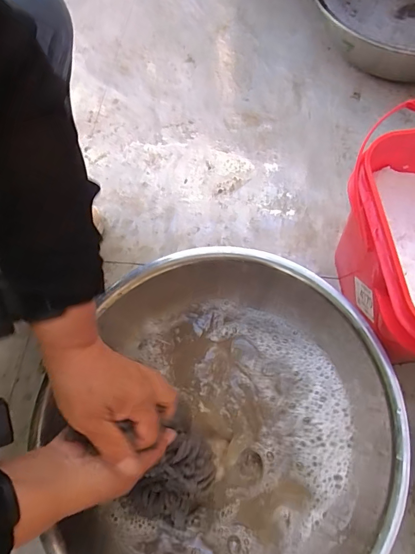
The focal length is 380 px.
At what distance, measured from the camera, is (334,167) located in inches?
24.78

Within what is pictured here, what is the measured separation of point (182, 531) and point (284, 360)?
0.732 feet

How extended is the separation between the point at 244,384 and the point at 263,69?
0.602 metres

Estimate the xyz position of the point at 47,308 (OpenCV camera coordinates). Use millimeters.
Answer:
(-116, 22, 289)

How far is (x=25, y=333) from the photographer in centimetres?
58.1

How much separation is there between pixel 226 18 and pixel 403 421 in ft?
2.718

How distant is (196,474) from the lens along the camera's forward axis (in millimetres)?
412

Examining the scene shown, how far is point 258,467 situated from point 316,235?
0.340 m

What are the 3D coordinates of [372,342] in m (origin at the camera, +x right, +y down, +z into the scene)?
(0.186, 0.072, 0.414)

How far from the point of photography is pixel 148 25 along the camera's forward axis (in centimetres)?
79.4

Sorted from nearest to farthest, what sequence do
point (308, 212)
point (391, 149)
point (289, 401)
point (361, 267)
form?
point (391, 149) → point (289, 401) → point (361, 267) → point (308, 212)

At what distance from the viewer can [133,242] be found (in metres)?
0.622

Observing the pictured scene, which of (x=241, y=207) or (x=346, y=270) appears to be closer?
(x=346, y=270)

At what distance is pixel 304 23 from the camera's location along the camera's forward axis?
753 mm

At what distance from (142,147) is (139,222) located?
14.9 centimetres

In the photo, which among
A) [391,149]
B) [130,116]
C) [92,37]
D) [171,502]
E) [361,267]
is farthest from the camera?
[92,37]

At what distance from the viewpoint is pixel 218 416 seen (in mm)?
471

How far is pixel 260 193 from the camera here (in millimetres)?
624

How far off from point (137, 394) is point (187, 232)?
1.123 ft

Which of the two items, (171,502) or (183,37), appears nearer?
(171,502)

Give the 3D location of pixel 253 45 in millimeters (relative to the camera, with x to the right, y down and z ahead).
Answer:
(99, -482, 751)

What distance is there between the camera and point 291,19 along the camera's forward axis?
2.493 ft

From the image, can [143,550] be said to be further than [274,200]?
No
